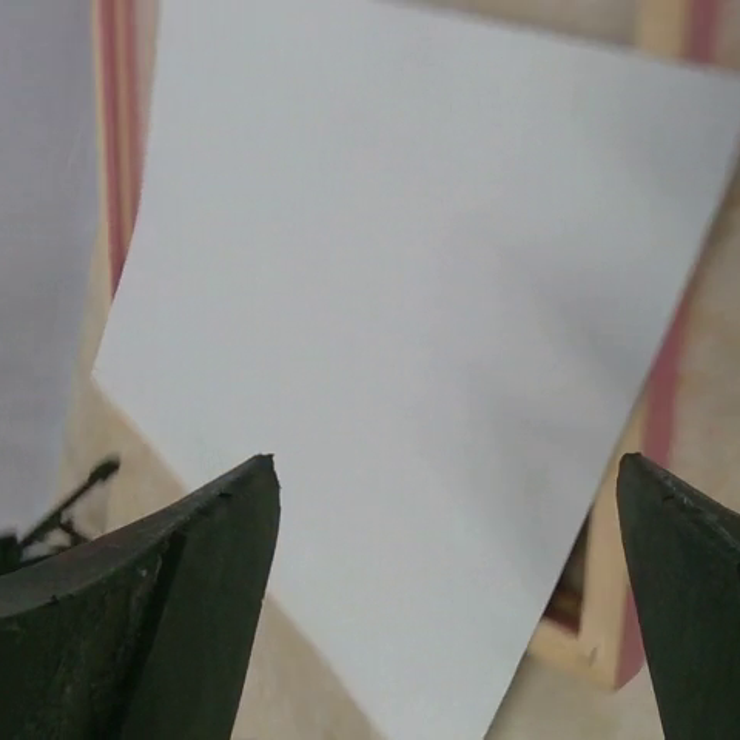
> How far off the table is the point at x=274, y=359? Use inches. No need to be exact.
roughly 0 in
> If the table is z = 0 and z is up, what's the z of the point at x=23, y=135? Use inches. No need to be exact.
roughly 2 in
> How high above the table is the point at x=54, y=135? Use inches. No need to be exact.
roughly 1 in
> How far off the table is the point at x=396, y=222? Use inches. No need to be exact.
roughly 0 in
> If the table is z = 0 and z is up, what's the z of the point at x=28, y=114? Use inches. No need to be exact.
roughly 2 in
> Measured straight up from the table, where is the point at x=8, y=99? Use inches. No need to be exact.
roughly 2 in
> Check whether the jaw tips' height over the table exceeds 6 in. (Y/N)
N
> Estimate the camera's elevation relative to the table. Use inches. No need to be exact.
roughly 8 in
